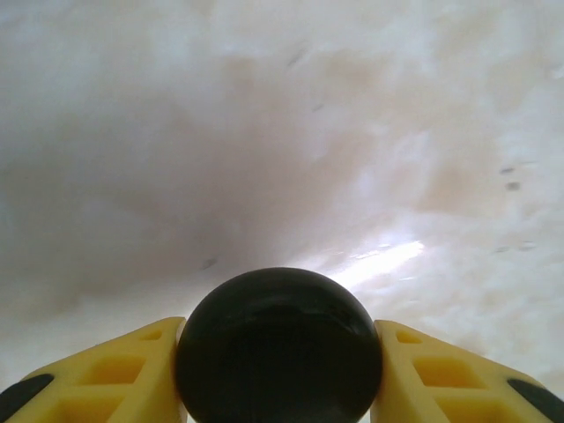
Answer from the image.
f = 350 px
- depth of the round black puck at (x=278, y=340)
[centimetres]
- 7.4 centimetres
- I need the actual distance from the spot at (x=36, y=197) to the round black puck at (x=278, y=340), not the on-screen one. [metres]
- 0.096 metres
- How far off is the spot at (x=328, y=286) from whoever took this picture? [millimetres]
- 81 millimetres
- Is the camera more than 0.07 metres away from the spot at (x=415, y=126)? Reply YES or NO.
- YES
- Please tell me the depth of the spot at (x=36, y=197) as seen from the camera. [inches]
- 4.5 inches
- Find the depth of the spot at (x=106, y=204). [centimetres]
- 12.0 centimetres
